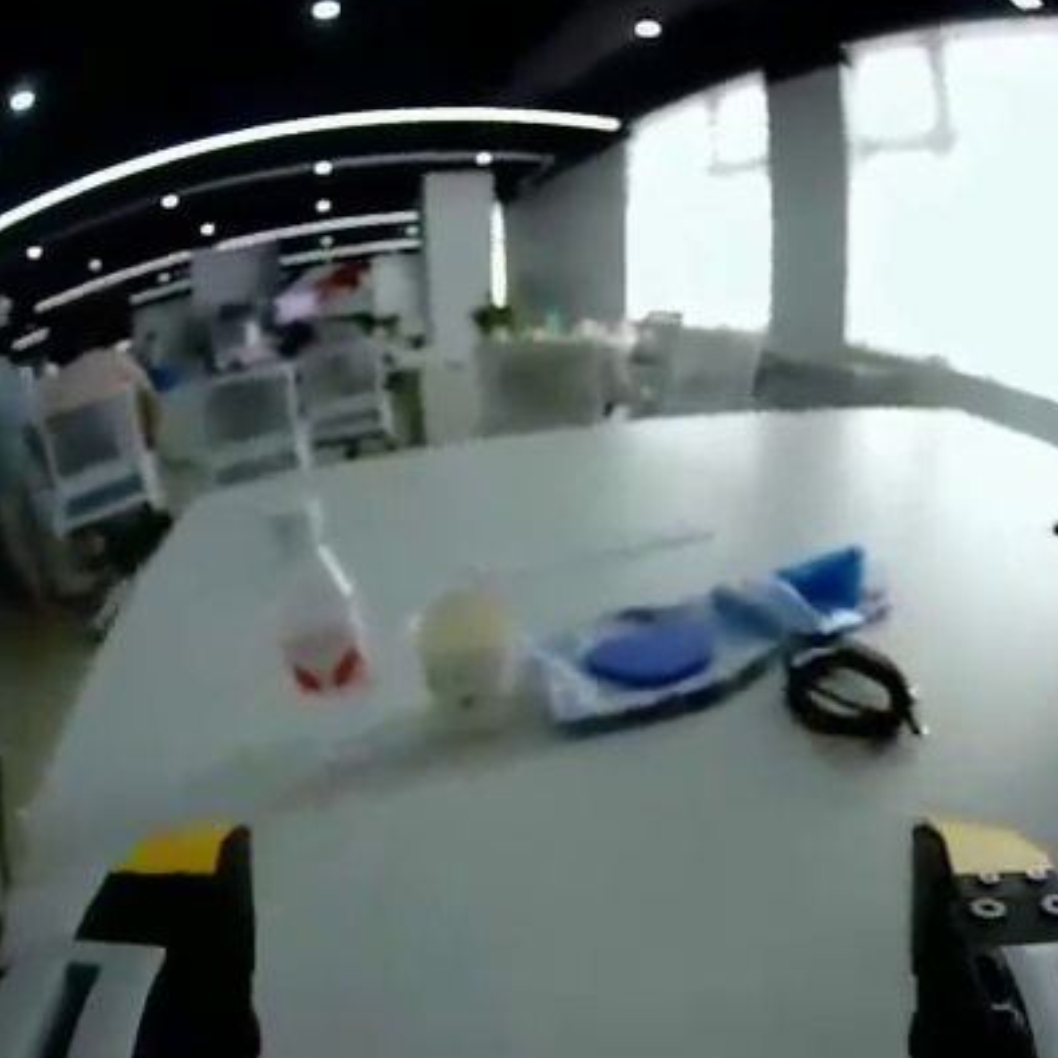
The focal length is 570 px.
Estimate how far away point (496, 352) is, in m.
1.923
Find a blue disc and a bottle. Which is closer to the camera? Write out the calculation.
Blue disc: at (652, 652), depth ≈ 44.4 cm
Bottle: at (320, 625), depth ≈ 30.8 cm
Compare the depths: 30.8 < 44.4
Answer: bottle
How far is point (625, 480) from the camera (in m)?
0.868
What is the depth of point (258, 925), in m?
0.236
